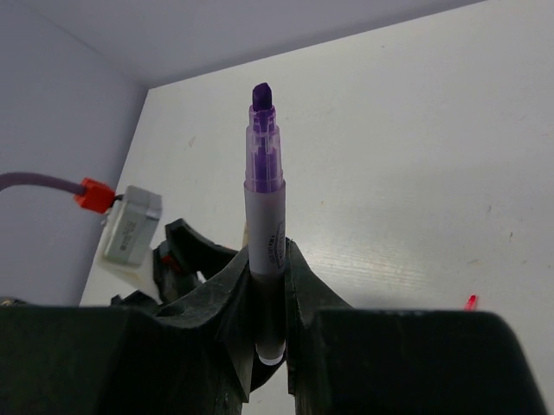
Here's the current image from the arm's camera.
- Measure the straight-line distance from the spot at (173, 59) to the grey-purple pen @ (264, 198). I need it in centimetres.
- 81.4 centimetres.
- How far away does the spot at (341, 284) sit from the point where this was shot in centimetres?
- 45.5 centimetres.
- What distance separates the spot at (202, 382) from the spot at (9, 192) in centimetres?
- 85.5 centimetres.
- Determine whether the grey-purple pen @ (264, 198) is positioned farther from the camera than the spot at (202, 382). Return a boolean.
- True
- closer one? the spot at (454, 252) / the spot at (173, 59)
- The spot at (454, 252).
- Checking: how far is the spot at (218, 236) from my camera right now in centimetres?
- 60.7 centimetres.
